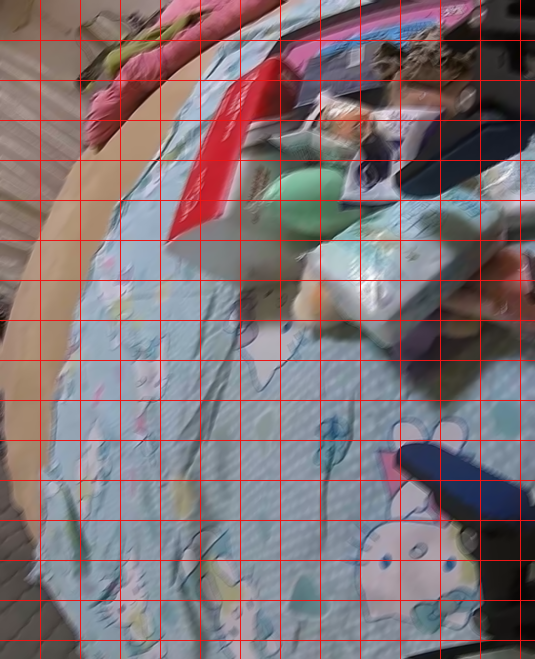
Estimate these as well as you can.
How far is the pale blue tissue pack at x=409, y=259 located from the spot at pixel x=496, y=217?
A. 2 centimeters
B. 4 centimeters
B
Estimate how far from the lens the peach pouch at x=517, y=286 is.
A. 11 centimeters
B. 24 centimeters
A
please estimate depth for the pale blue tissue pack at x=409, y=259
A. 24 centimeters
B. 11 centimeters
B
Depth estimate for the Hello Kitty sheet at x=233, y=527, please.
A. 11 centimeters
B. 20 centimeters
B
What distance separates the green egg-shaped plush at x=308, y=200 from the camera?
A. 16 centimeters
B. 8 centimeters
A
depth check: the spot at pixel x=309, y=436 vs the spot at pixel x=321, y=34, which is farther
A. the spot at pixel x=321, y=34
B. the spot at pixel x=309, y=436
A
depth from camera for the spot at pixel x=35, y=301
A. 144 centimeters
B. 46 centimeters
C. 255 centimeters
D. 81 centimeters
D
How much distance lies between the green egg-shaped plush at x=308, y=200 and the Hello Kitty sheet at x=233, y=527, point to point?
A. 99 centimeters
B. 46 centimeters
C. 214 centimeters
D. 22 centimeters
D
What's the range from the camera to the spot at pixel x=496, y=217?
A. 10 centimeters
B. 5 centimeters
A
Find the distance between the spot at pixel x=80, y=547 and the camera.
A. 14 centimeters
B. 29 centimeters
B
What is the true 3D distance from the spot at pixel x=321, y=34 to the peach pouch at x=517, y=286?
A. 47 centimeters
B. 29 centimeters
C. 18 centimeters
A
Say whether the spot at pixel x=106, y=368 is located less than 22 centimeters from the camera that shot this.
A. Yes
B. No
B
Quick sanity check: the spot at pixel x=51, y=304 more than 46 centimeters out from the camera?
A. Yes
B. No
A
